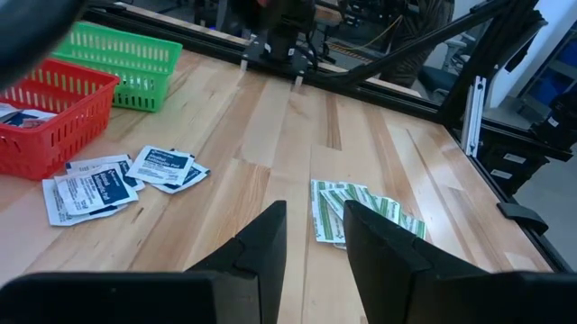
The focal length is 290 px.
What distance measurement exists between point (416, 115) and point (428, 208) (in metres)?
0.298

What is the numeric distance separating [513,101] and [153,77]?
176.67 inches

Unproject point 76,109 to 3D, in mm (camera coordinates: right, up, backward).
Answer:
(-168, 44, -227)

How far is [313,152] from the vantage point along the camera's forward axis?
0.372 meters

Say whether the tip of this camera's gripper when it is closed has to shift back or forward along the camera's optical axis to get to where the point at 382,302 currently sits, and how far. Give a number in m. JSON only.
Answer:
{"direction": "back", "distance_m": 0.036}

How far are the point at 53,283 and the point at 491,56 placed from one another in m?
0.635

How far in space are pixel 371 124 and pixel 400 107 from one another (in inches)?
4.97

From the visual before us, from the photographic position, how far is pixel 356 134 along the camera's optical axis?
0.446 m

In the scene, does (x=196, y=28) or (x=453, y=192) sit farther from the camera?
(x=196, y=28)

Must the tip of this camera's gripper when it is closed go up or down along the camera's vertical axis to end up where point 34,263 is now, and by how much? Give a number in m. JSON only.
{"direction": "down", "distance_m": 0.042}

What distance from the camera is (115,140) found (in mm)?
292

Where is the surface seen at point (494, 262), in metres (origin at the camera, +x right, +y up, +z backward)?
(0.207, -0.099, -0.293)

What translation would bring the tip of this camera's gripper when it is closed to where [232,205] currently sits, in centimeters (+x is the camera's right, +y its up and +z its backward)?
(-6.3, -1.8, -15.4)

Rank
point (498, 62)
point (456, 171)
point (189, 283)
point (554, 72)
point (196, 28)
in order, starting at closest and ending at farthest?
point (189, 283) < point (456, 171) < point (498, 62) < point (196, 28) < point (554, 72)

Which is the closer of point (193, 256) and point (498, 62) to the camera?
point (193, 256)

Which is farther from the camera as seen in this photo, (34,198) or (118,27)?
(118,27)

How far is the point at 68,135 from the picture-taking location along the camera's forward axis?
9.24 inches

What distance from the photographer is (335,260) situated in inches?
9.59

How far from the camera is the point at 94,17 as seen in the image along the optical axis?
53.5 centimetres

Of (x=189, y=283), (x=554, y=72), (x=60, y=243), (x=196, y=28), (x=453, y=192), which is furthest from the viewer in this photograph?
(x=554, y=72)

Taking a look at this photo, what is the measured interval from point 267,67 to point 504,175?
546 millimetres

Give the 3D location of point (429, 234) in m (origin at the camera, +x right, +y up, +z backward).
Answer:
(0.145, -0.073, -0.303)

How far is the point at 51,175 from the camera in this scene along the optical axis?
237 mm

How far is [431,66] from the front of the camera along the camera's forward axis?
2.886 metres

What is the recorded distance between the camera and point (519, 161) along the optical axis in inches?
23.63

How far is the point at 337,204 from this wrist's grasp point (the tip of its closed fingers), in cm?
19.0

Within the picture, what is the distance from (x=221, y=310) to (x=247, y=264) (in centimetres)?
2.5
